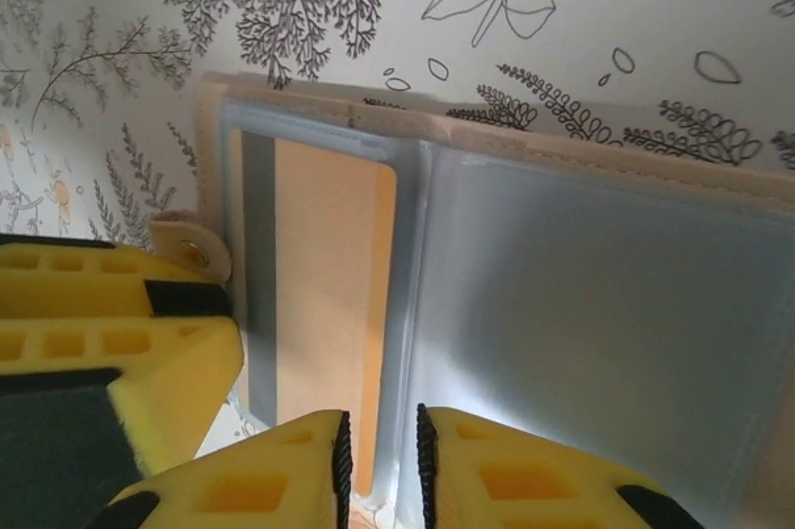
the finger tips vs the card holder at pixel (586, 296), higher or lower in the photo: lower
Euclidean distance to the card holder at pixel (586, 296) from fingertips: 44 millimeters
